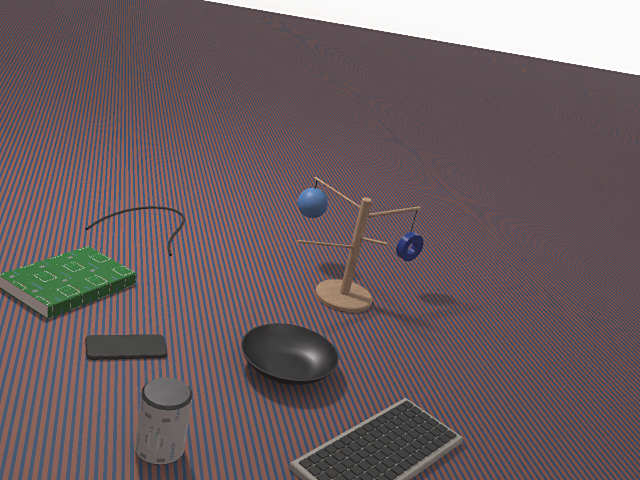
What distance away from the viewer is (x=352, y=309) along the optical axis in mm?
1593

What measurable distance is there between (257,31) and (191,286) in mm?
3425

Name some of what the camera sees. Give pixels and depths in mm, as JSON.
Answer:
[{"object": "book", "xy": [66, 281], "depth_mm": 1429}]

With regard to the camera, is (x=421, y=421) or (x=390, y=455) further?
(x=421, y=421)

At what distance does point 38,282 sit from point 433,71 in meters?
3.646

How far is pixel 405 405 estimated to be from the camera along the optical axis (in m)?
1.300

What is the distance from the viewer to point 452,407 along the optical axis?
1352mm

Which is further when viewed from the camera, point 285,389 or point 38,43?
point 38,43

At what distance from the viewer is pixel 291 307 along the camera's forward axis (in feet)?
5.146

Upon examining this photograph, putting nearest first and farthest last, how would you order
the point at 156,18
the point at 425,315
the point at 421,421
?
1. the point at 421,421
2. the point at 425,315
3. the point at 156,18

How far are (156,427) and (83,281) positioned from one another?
503 mm

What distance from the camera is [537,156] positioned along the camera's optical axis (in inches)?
125.21

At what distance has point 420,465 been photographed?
1166 millimetres

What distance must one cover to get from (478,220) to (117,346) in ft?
4.403

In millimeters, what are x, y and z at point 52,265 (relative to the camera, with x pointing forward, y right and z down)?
(1474, -545, 52)

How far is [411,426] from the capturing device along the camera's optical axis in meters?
1.248

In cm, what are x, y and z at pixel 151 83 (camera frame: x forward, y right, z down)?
(300.4, -70.0, -65.0)

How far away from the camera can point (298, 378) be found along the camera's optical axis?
4.368ft
